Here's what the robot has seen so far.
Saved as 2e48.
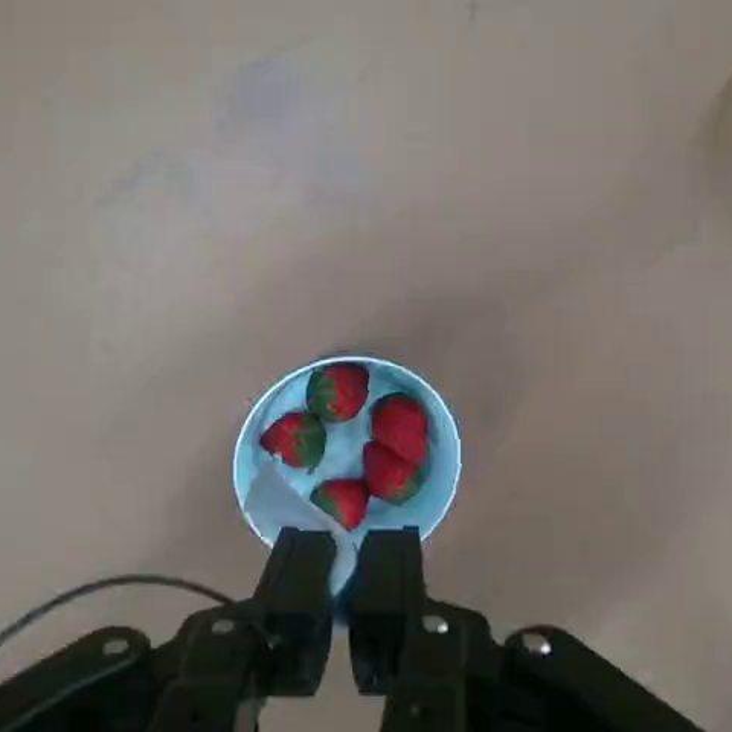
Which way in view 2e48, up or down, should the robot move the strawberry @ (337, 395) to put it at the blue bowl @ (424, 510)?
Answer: down
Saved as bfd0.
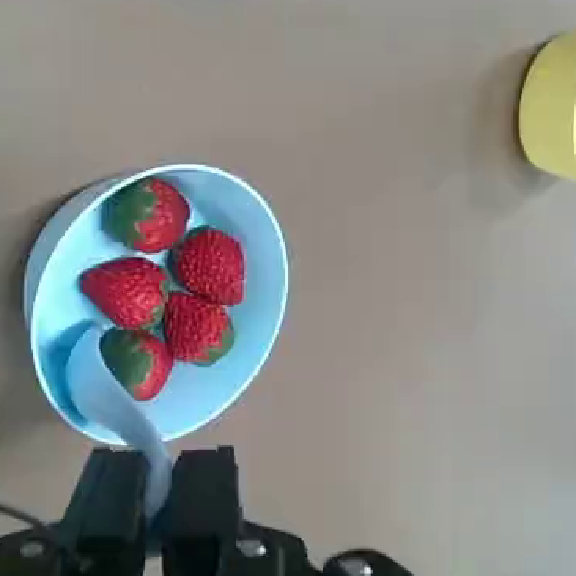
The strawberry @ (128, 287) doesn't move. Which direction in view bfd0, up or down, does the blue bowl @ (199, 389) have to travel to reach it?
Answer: up
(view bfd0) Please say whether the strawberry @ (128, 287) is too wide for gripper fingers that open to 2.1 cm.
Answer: Yes
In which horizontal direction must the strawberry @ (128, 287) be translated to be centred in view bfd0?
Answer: right
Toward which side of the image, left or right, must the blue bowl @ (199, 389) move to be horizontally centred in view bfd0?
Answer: right
